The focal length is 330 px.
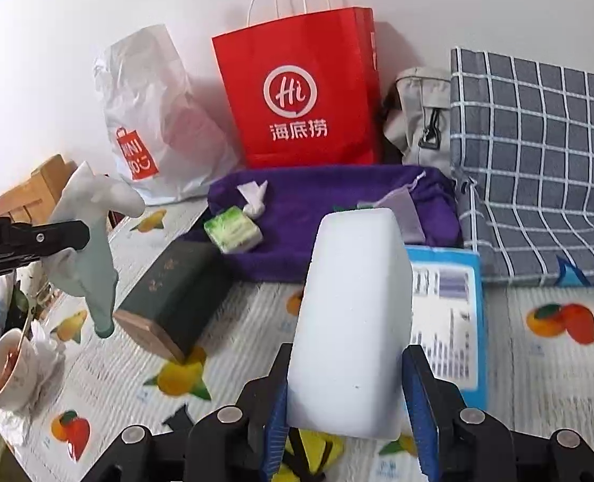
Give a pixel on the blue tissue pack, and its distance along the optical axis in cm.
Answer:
[445, 317], 22.0 cm

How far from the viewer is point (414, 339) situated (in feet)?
0.70

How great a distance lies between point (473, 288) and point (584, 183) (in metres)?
0.28

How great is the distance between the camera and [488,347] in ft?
0.81

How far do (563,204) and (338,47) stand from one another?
0.38 m

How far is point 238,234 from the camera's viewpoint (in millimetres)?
401

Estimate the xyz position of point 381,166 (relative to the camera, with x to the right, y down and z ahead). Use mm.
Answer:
(124, -112, 470)

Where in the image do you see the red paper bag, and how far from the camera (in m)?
(303, 88), 0.456 m

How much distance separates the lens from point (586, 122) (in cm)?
29.6

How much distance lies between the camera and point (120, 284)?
450 mm

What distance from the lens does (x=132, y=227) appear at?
57.6 centimetres

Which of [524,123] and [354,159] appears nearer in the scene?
[524,123]

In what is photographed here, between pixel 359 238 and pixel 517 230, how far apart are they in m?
0.31

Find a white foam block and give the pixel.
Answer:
(353, 327)

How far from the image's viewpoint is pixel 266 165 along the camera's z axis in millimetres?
569

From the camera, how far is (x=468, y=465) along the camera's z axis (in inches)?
2.12

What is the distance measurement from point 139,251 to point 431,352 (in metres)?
0.47

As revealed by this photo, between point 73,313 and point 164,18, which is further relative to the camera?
point 164,18

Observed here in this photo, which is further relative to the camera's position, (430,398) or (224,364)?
(224,364)

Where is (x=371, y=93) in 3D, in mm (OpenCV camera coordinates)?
(107, -229, 461)
